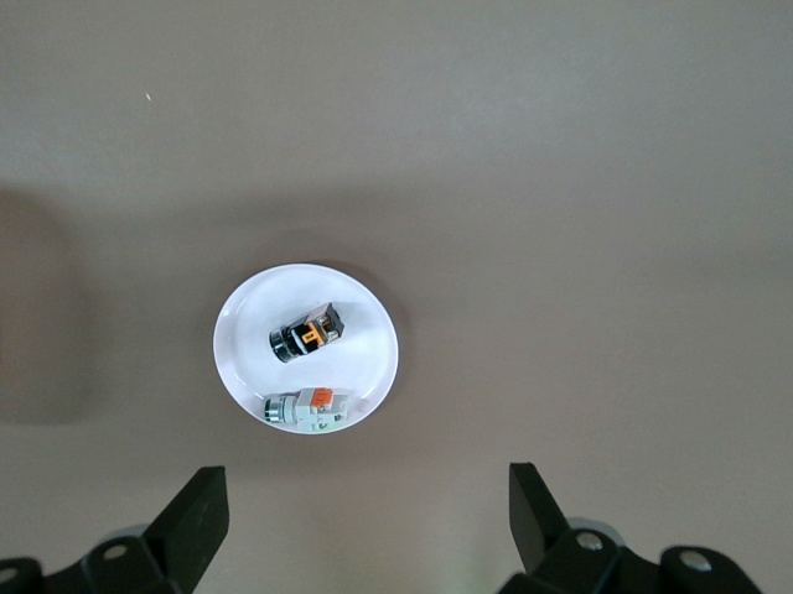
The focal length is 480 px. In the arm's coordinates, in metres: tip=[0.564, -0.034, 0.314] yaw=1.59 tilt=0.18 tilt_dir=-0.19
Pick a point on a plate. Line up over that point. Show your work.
Plate: at (356, 365)
Spot straight below the gripper: (396, 266)
Error right in the picture ~ -0.043 m
Error up in the picture ~ -0.105 m
Picture right, in the arm's axes = (cos(yaw), sin(yaw)) = (cos(1.59), sin(1.59)) = (-0.019, 1.000)
Picture up, in the arm's axes = (-sin(yaw), cos(yaw)) = (-1.000, -0.019)
Move = error right * picture right + error up * picture up = -0.043 * (-0.019, 1.000) + (-0.105) * (-1.000, -0.019) = (0.106, -0.041) m
Goal = tip + move = (0.564, -0.034) + (0.106, -0.041) = (0.670, -0.075) m
Length of the move = sqrt(0.106**2 + (-0.041)**2) = 0.114 m
Lined up already (within 0.02 m)? 0.114 >= 0.02, so no
